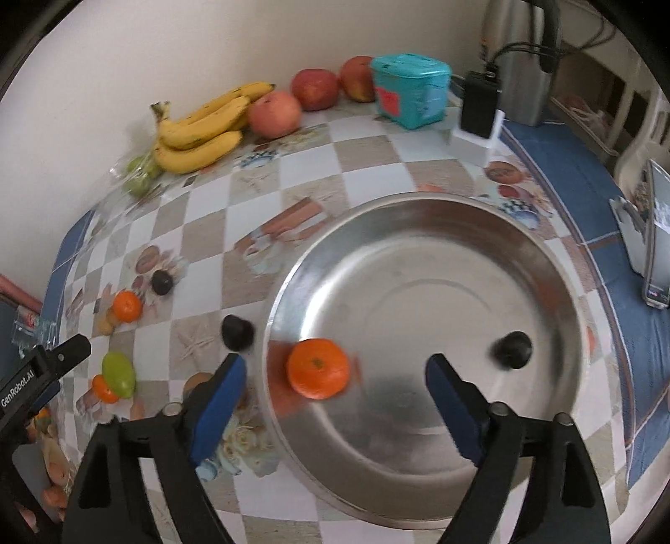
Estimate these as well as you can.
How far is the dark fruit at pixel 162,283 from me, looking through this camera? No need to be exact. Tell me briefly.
23 centimeters, roughly.

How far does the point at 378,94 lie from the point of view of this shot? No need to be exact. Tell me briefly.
About 26 centimeters from the camera.

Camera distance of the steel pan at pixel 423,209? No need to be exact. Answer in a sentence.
The camera is 19 centimeters from the steel pan at pixel 423,209.

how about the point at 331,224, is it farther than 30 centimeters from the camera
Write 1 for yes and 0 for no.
0

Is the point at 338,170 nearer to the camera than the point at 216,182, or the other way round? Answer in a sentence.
It's the point at 338,170.

